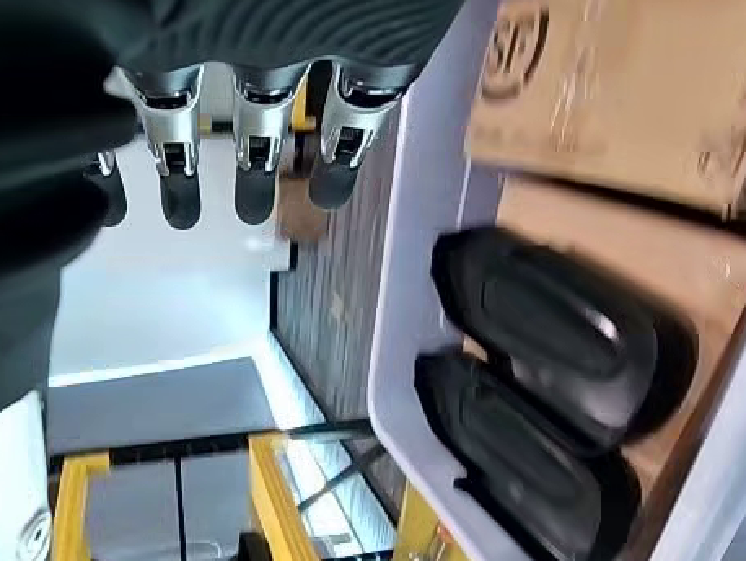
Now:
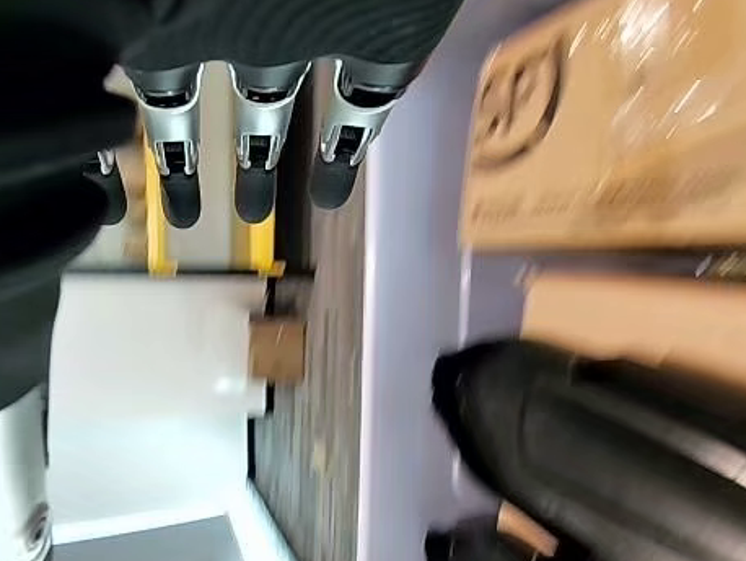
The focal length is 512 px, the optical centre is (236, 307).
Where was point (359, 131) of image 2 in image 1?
on the gripper
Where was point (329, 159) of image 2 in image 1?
on the gripper
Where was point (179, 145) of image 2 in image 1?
on the gripper
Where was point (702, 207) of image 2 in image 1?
[612, 156]
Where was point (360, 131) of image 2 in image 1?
on the gripper
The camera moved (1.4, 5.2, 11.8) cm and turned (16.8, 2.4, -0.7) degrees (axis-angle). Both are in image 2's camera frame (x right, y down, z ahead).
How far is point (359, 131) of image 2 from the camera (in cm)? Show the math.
Match in image 1: it moves with the camera, so can't triangulate
Depth ≈ 13.4 cm
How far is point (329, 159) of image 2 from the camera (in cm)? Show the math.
Match in image 1: it moves with the camera, so can't triangulate
Depth ≈ 15.0 cm
